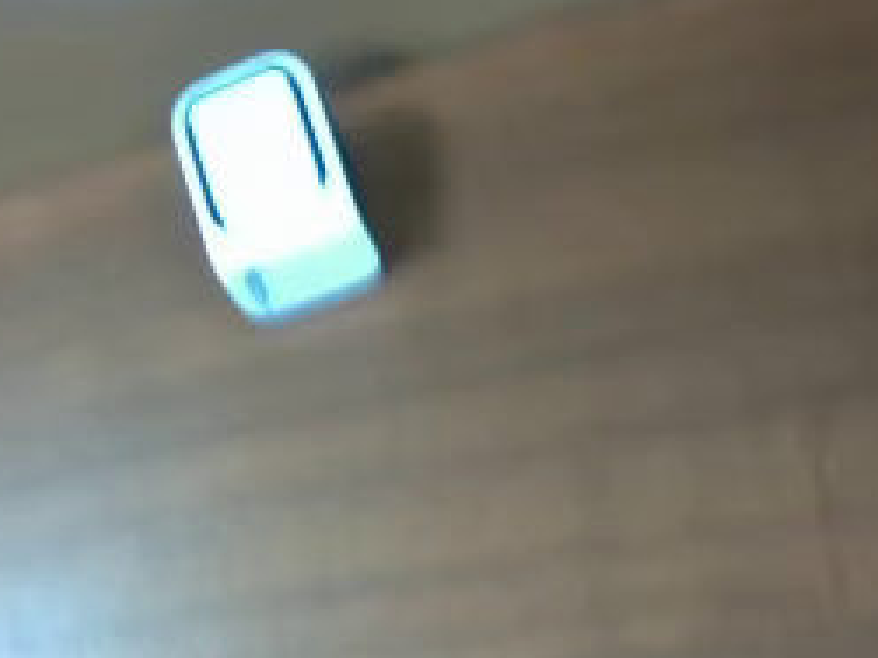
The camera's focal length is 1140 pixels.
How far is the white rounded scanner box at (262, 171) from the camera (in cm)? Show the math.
Actual span ≈ 14.8 cm
Opposite edges: (226, 71), (314, 311)
Span in the image = √((314 − 226)² + (311 − 71)²) = 256 px
Depth = focal length × actual span / span in the image = 1140 × 14.8 / 256 = 65.9 cm
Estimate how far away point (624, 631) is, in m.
0.543
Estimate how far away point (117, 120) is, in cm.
76.2
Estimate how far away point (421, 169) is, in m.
0.698
